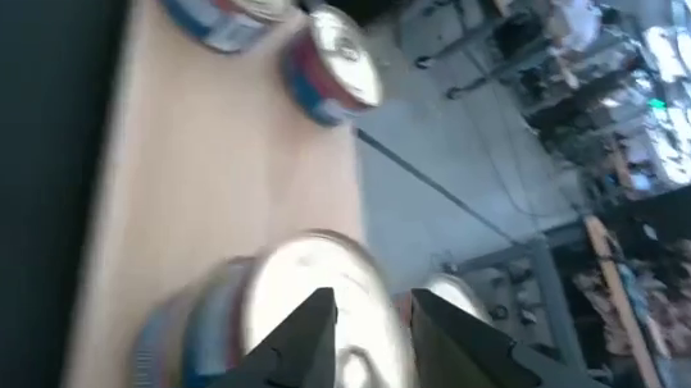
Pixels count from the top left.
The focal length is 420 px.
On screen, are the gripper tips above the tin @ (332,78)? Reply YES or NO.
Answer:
NO
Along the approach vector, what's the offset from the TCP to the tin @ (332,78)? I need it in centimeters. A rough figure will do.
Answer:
22 cm
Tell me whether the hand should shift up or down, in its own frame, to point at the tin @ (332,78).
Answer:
up
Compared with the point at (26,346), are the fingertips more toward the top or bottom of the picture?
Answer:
top
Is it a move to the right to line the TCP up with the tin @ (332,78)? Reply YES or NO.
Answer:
NO
